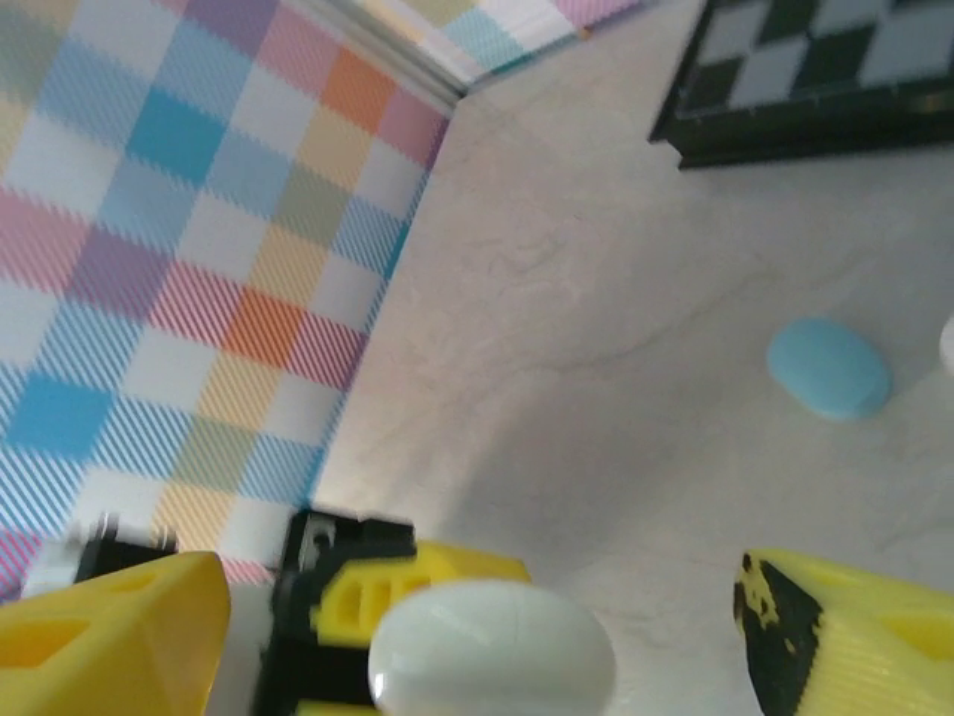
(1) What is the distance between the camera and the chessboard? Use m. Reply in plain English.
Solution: The camera is 0.337 m from the chessboard.
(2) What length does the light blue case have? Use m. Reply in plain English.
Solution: around 0.060 m
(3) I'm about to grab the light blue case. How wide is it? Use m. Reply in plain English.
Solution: Probably around 0.042 m.
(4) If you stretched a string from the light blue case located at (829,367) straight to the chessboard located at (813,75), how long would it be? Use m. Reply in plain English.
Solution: I'd say 0.176 m.
